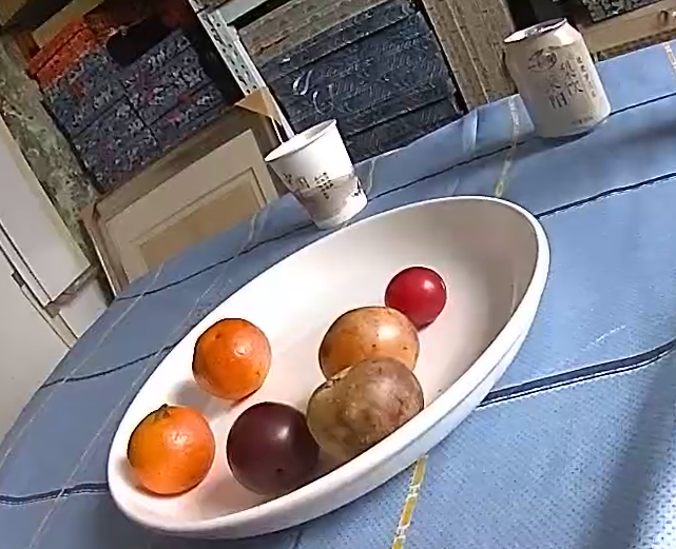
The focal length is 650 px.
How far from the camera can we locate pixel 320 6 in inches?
54.24

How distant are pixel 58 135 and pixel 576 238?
175.6cm

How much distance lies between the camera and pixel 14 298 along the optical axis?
1532 mm

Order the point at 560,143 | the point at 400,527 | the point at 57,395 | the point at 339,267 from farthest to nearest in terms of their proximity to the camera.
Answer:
the point at 57,395
the point at 560,143
the point at 339,267
the point at 400,527

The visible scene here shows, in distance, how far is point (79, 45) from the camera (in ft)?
5.386

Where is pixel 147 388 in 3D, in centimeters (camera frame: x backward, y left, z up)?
(-39.0, 12.0, -6.6)

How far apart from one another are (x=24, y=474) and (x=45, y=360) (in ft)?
3.806

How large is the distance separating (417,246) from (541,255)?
13.6 cm

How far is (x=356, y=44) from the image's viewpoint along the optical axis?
4.568 feet

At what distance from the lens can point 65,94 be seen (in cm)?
170.3

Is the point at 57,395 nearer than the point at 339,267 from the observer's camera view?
No

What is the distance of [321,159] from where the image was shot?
1.862ft

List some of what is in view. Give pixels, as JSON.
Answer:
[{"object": "bowl", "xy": [506, 317]}]

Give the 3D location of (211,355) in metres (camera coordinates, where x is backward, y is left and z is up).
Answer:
(-0.355, 0.071, -0.043)

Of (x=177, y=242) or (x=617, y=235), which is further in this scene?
(x=177, y=242)

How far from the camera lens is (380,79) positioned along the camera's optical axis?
55.82 inches

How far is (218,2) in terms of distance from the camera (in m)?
1.397
